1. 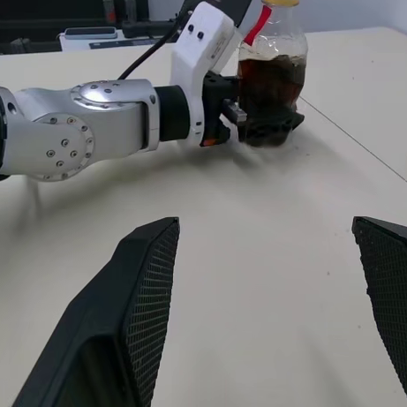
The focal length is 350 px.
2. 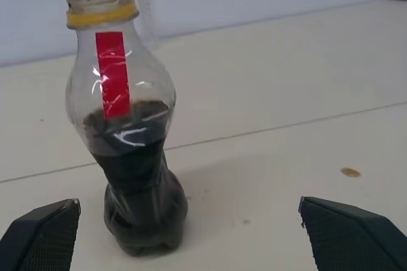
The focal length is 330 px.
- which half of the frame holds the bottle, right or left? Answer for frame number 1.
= right
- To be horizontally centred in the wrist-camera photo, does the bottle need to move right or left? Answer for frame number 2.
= right
